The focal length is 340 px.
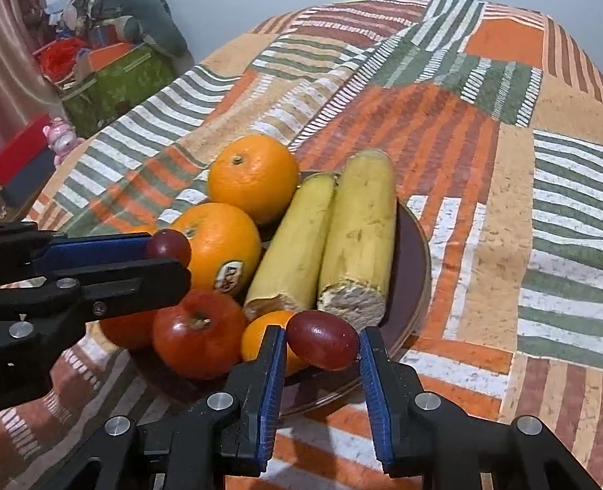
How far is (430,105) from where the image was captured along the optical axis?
0.316 m

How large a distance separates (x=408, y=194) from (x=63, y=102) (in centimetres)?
177.3

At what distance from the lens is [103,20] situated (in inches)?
45.35

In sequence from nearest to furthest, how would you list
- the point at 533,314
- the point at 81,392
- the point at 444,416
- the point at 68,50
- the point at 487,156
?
the point at 444,416
the point at 533,314
the point at 81,392
the point at 487,156
the point at 68,50

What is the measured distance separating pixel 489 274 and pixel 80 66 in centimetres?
164.4

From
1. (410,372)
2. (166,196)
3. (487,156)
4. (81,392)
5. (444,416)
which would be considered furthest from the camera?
(166,196)

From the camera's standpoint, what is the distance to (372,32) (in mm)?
449

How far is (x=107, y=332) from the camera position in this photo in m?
0.159

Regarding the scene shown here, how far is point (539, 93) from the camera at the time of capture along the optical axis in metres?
0.302

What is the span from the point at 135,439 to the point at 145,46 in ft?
5.680

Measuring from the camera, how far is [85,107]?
1.267 metres

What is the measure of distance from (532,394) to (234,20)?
1618mm

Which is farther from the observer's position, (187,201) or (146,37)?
(146,37)

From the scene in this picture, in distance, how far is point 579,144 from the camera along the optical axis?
225mm

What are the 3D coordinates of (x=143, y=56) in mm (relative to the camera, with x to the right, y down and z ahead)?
(-756, -890, 1297)

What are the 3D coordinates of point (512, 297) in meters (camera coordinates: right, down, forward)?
(0.123, 0.030, 0.169)

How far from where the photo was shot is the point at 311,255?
17.8cm

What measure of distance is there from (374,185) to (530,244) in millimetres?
101

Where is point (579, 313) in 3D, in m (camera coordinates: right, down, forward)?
(0.162, 0.039, 0.146)

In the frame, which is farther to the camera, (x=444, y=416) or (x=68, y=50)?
(x=68, y=50)

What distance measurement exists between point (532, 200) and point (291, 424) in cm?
21.5

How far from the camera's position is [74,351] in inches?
7.91

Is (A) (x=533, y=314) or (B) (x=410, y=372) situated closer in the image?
(B) (x=410, y=372)
